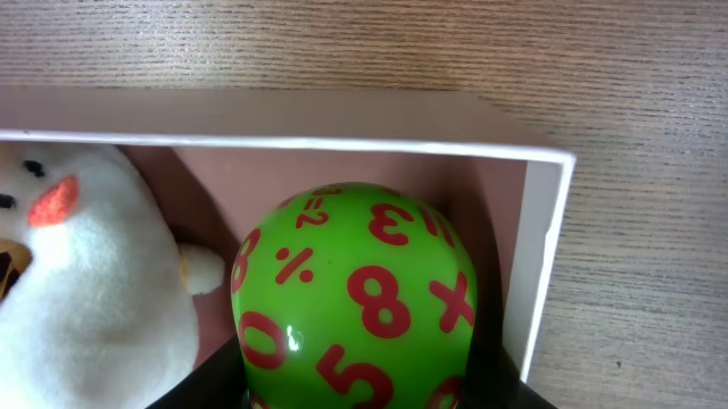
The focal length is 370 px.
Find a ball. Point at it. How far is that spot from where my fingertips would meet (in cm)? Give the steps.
Where the fingertips would meet: at (359, 338), depth ≈ 9.5 cm
Ball: at (355, 285), depth ≈ 6.7 cm
Forward = object depth - fingertip depth = 6.7 - 9.5 = -2.8 cm
Right of the fingertips ≈ -0.1 cm
Down from the fingertips ≈ -2.0 cm
Straight-line distance = sqrt(forward^2 + right^2 + down^2) = sqrt((-2.8)^2 + (-0.1)^2 + (-2.0)^2) = 3.4 cm
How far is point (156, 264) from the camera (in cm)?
14.1
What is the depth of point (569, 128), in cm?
13.9
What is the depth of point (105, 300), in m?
0.12
